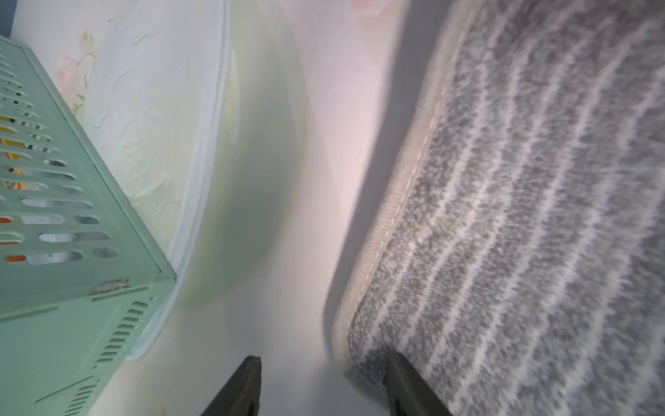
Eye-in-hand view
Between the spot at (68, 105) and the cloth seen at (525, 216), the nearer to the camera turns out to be the cloth seen at (525, 216).
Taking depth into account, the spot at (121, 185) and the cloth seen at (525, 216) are 8.6 inches apart.
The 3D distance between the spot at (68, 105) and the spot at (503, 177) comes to 11.2 inches.
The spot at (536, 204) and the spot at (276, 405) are 5.2 inches apart.
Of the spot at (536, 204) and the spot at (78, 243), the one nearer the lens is the spot at (536, 204).
